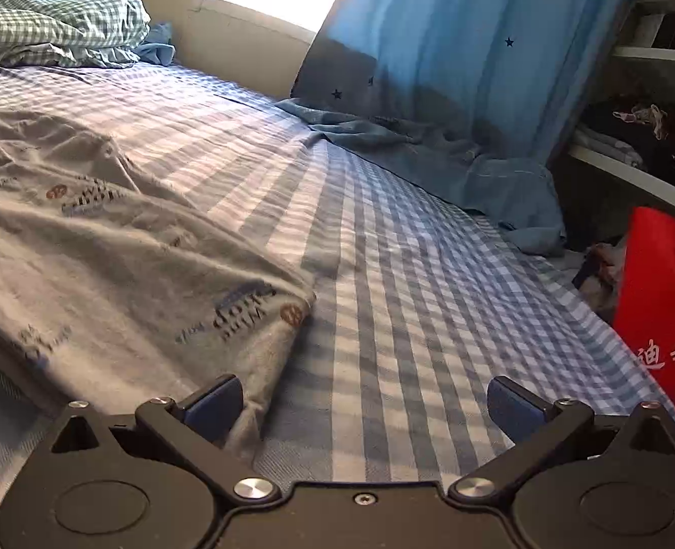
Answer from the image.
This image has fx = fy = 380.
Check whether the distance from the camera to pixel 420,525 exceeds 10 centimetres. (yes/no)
no

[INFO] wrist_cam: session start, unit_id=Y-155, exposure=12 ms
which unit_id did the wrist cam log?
The logged unit_id is Y-155.

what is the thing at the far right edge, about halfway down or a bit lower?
It's a bright red object with white Chinese lettering, possibly a bag.

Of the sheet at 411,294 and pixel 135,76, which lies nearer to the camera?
the sheet at 411,294

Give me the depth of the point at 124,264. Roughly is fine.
around 18 centimetres

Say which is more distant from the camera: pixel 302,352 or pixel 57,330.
pixel 302,352

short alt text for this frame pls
Gripper over a checked bed in a bedroom

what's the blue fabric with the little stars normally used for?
It's a curtain, normally used to cover a window and block light.

